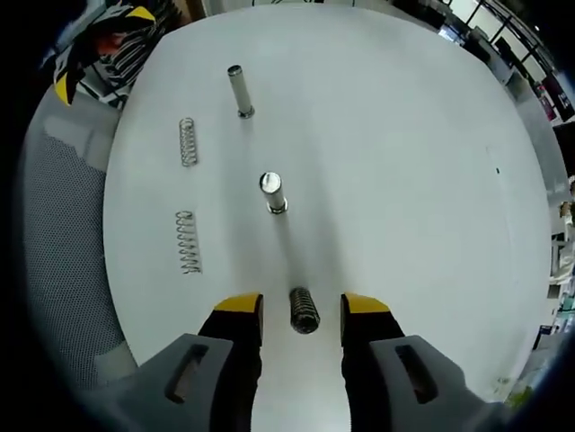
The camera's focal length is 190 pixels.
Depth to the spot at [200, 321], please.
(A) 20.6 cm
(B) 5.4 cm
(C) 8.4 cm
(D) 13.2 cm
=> (D)
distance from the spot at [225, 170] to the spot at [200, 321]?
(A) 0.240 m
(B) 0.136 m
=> (B)
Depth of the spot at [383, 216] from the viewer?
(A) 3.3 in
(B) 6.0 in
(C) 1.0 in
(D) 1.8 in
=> (B)
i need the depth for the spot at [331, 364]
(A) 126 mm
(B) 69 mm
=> (A)
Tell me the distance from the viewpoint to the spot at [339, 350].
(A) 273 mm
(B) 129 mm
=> (B)
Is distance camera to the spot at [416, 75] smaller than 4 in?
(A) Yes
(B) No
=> (B)
